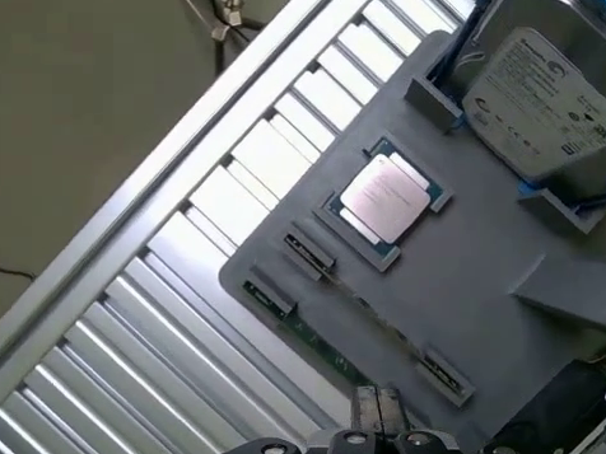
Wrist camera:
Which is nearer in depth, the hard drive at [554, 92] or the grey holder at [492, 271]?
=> The hard drive is nearer.
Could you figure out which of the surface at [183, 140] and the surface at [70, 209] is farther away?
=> The surface at [70, 209], by depth.
